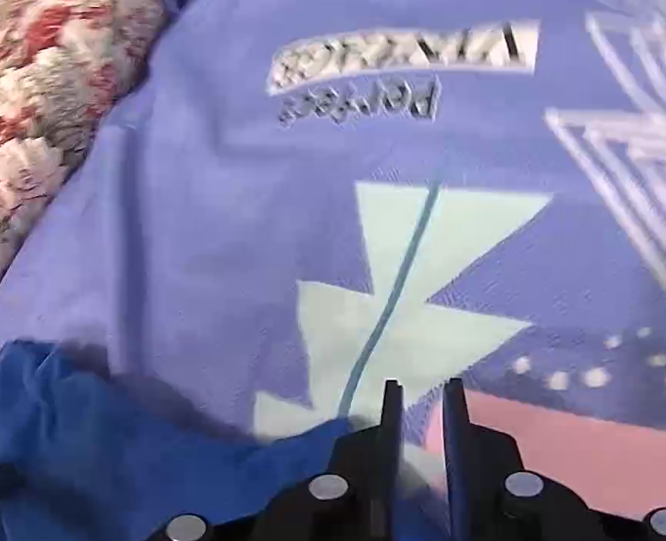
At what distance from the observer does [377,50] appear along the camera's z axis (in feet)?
0.772

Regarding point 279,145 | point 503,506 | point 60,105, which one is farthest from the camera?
point 60,105

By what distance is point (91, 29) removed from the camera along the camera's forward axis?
0.411 meters

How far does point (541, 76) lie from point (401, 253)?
101 millimetres

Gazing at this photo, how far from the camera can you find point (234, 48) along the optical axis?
0.332 metres

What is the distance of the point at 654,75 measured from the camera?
155mm

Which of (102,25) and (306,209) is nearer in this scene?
(306,209)

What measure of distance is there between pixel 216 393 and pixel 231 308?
4.1cm

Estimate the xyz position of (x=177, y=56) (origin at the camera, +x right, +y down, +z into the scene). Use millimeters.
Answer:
(-149, -191, 386)

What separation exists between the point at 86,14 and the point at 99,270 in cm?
30.5

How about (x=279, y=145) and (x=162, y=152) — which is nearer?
(x=279, y=145)

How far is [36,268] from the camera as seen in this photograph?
0.371 metres

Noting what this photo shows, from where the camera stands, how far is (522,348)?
14.6 cm

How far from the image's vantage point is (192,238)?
0.262 meters

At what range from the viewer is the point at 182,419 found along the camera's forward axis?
204 millimetres

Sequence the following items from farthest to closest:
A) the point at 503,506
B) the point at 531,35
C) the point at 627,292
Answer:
the point at 531,35
the point at 627,292
the point at 503,506

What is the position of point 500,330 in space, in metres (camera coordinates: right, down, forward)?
(0.057, 0.021, 0.153)

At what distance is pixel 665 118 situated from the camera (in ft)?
0.481

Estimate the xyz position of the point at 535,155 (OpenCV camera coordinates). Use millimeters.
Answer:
(79, -47, 173)

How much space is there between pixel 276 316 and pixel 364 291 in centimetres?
4.3

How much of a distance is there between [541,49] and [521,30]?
0.017 meters

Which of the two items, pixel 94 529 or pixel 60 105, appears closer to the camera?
pixel 94 529
